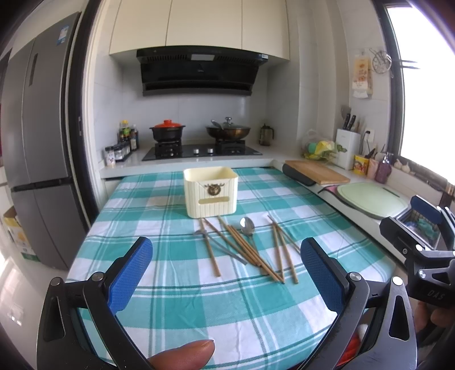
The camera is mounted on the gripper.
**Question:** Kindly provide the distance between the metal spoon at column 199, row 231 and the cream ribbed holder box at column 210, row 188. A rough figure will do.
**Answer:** 13 centimeters

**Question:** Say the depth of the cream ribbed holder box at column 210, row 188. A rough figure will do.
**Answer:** 51 centimeters

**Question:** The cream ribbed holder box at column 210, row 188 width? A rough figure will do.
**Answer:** 16 centimeters

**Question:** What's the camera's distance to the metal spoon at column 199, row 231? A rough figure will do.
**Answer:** 47 centimeters

